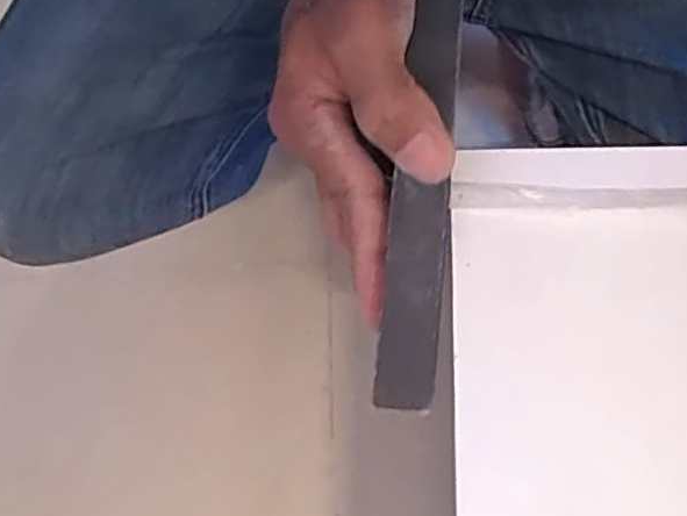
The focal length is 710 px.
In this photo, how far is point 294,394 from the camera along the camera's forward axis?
1.950ft

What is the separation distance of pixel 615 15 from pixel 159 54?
0.247 metres

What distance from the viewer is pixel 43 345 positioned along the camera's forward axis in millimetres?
621

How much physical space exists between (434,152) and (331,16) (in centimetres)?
6.2

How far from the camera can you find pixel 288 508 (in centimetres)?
57.0

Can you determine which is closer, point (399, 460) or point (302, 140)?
point (302, 140)

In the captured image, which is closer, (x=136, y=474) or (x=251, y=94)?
(x=251, y=94)

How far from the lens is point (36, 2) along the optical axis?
15.53 inches

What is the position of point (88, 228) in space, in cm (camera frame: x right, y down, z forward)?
(-14.0, -1.9, 42.1)

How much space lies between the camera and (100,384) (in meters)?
0.603

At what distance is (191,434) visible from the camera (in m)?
0.587

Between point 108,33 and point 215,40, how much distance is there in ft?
0.180

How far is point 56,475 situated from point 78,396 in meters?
0.057

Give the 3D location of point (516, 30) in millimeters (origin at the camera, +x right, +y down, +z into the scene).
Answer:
(101, -132, 391)

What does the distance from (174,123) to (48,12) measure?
8.8 cm

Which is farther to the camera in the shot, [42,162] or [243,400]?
[243,400]

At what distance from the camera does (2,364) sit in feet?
2.035

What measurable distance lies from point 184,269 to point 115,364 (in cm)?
8.9

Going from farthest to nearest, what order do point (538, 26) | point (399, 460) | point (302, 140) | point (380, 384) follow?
1. point (399, 460)
2. point (538, 26)
3. point (302, 140)
4. point (380, 384)

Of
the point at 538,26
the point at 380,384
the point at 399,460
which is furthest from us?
the point at 399,460

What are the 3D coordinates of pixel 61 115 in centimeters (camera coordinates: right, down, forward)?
(-14.7, -7.7, 39.0)

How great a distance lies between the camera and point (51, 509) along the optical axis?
0.588 meters

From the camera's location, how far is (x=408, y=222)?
261 millimetres
